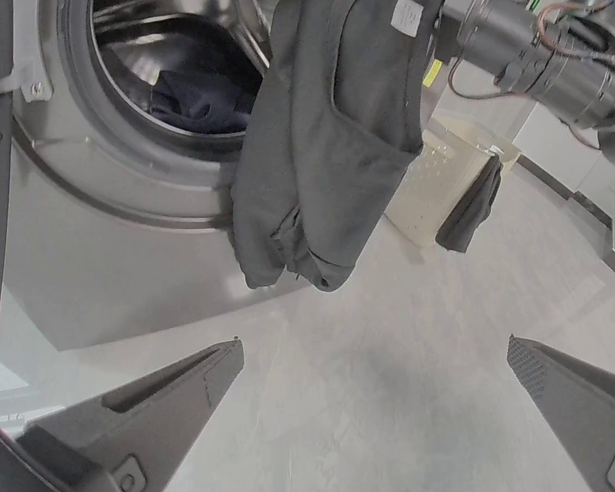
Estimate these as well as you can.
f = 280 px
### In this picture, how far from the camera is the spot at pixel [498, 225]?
It's roughly 104.1cm from the lens.

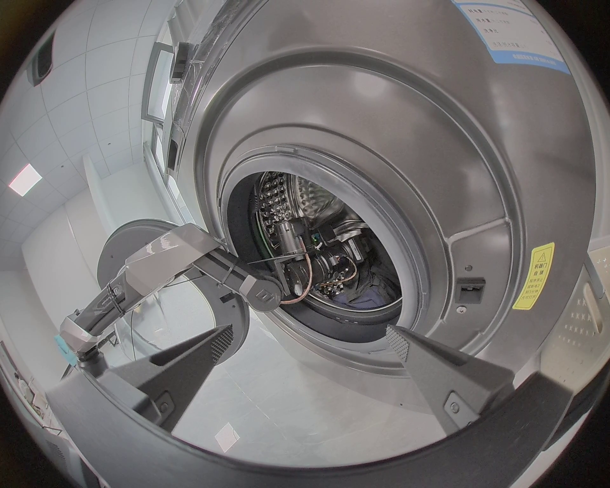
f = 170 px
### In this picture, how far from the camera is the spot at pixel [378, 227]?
It's roughly 10.9cm from the lens.

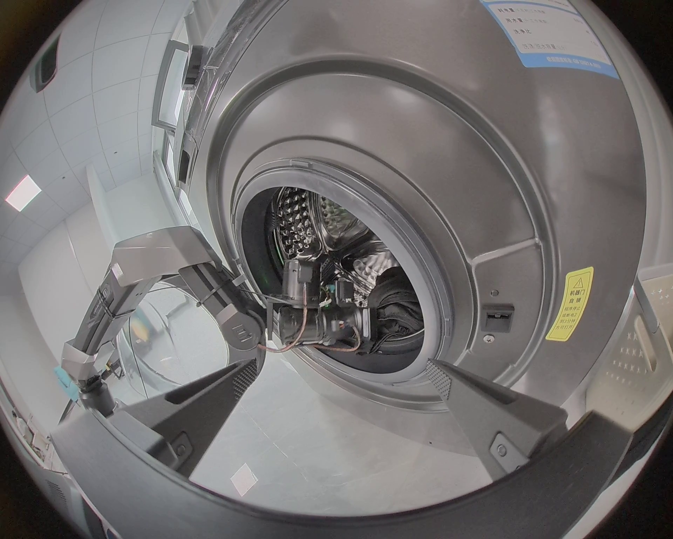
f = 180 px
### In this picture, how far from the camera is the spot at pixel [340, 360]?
It's roughly 30.0cm from the lens.

